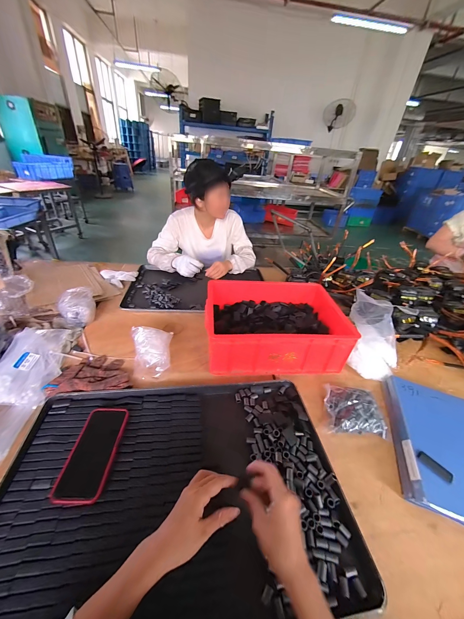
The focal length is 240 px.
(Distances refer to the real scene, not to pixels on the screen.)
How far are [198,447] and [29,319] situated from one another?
68.6 cm

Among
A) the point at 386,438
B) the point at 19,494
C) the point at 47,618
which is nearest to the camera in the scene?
the point at 47,618

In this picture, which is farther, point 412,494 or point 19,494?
point 412,494

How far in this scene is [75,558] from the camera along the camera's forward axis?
34.7 centimetres

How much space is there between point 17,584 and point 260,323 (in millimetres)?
682

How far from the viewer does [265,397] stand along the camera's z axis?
2.010 ft

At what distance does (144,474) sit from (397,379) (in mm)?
661

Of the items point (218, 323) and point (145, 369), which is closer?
point (145, 369)

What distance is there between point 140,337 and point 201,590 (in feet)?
1.63

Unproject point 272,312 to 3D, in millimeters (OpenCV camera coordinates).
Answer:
(142, 11, 832)

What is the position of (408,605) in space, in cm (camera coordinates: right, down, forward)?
(25.6, 42.8, 34.4)

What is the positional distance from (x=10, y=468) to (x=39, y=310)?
1.721 ft

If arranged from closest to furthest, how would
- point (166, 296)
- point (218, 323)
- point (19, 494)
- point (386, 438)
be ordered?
point (19, 494) < point (386, 438) < point (218, 323) < point (166, 296)

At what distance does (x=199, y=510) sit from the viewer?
34.3 cm

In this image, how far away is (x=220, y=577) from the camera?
0.34 metres

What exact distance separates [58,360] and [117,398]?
227 mm

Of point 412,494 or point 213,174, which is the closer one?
point 412,494

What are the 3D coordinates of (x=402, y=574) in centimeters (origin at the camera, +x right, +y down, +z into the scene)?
(26.6, 41.5, 37.3)

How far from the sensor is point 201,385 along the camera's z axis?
24.30 inches

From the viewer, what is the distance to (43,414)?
51.3cm

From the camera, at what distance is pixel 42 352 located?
25.95 inches

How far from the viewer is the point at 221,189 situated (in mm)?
1064

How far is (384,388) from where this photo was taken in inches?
25.90
